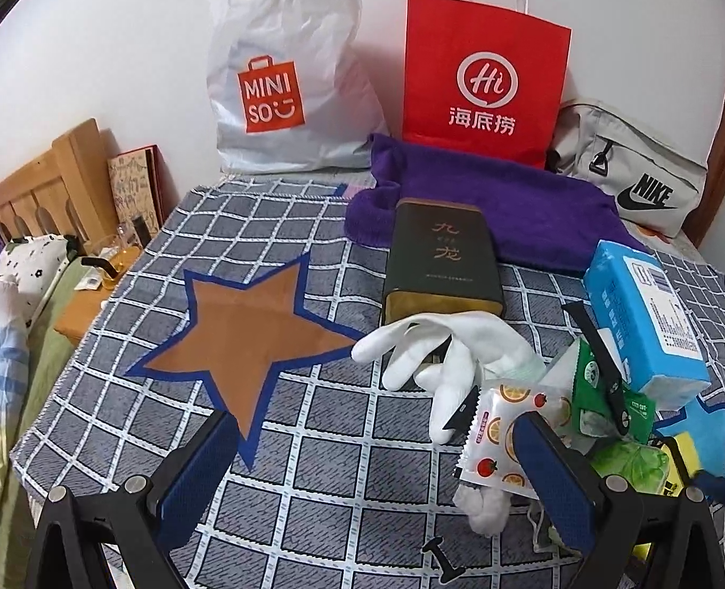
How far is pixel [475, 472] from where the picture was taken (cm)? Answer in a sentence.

The camera is separated from pixel [475, 472] by 15.3 centimetres.

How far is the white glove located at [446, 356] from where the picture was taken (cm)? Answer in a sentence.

The camera is separated from the white glove located at [446, 356] by 19.1 centimetres.

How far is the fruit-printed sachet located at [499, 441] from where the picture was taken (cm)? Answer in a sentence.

The camera is separated from the fruit-printed sachet located at [499, 441] by 15.3 centimetres.

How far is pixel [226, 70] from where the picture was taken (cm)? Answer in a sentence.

The camera is separated from pixel [226, 70] by 33.3 centimetres.

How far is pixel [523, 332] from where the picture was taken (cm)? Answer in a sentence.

The camera is separated from pixel [523, 332] by 24.7 centimetres.

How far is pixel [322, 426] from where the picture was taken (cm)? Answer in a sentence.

The camera is separated from pixel [322, 426] by 19.4 centimetres.

